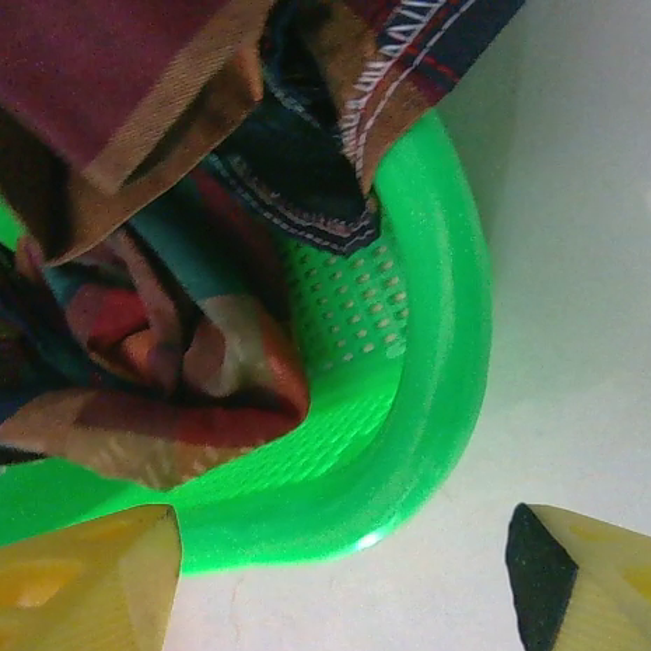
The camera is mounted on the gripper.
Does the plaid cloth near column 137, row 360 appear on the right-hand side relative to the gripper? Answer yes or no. No
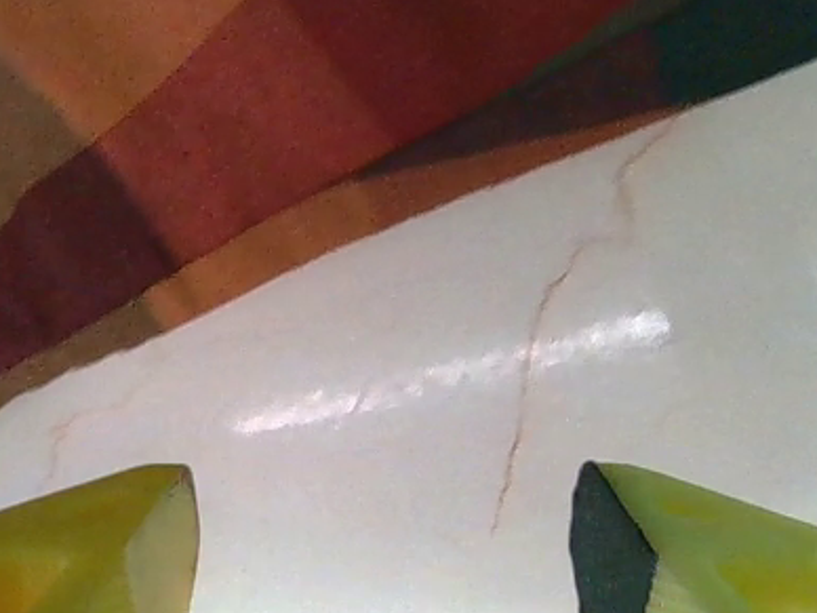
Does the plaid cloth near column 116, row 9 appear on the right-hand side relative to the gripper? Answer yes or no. No
